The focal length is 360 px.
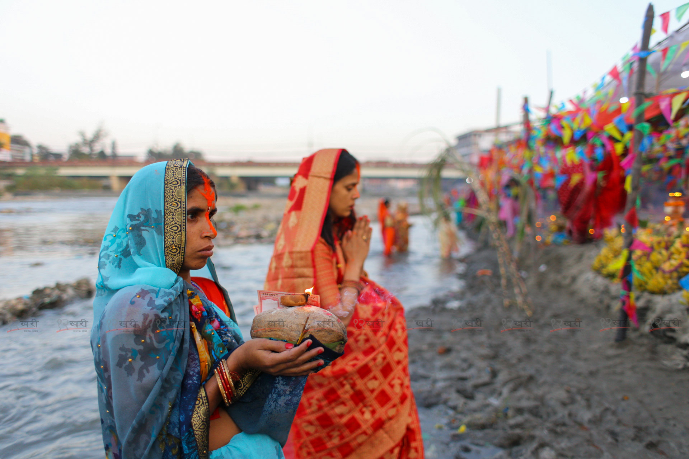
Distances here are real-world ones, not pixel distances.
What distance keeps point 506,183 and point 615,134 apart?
5556mm

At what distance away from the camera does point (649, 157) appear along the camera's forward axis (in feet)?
18.8

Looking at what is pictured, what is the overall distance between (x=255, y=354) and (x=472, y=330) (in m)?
4.24

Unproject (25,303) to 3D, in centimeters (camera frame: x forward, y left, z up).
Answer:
(477, 419, -98)

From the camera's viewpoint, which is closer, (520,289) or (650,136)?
(650,136)

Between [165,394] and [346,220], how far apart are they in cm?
153

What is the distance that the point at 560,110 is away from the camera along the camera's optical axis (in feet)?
18.0

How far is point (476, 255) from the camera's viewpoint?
34.1 feet

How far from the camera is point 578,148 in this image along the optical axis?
582cm

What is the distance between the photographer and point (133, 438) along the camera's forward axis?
1049 mm

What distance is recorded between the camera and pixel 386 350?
6.66 ft

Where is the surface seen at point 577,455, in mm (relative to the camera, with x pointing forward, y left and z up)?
(2357, -1515, -1468)

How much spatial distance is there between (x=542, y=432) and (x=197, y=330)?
262 centimetres

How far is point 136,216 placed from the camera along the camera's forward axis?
1.20 m

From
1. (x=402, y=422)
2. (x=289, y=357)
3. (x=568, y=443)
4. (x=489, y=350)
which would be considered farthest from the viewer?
(x=489, y=350)

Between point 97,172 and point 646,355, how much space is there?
9993mm

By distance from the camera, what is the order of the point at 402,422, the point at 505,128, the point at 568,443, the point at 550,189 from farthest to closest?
the point at 550,189
the point at 505,128
the point at 568,443
the point at 402,422

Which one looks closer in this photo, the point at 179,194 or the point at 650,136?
the point at 179,194

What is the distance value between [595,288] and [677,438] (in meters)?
2.97

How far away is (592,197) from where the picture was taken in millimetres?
6340

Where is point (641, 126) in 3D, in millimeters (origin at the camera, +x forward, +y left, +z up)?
(3316, -2714, 942)

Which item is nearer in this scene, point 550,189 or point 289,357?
point 289,357

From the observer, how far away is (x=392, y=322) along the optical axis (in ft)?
6.97
